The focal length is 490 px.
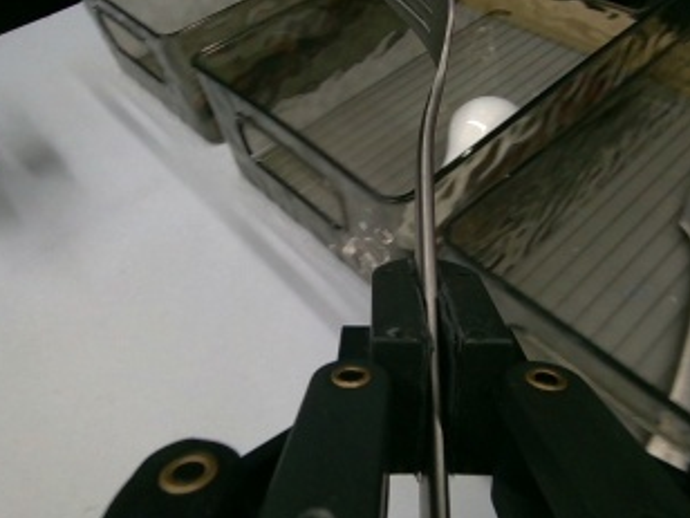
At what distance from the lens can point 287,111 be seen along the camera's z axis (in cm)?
31.2

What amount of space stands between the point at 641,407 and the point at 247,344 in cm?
16.9

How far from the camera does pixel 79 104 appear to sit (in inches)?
15.19

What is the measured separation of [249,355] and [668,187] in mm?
239

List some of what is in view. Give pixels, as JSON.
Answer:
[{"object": "metal fork", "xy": [429, 162]}]

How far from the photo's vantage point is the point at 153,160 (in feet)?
1.09

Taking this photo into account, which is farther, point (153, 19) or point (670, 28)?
point (153, 19)

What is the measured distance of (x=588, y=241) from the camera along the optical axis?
0.794ft

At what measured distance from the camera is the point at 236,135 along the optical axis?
265 mm

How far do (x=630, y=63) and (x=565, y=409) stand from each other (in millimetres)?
239

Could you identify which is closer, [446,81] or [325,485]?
[325,485]

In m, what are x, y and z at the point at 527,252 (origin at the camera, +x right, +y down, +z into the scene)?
(0.093, -0.003, 0.244)

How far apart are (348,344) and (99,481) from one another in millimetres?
181

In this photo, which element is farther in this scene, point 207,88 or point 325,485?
point 207,88

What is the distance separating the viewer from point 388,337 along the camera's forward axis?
75 mm

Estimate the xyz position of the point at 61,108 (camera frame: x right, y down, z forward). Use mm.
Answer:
(-217, -115, 385)

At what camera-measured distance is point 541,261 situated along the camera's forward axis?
240 mm

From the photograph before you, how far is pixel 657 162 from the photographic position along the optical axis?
0.876ft
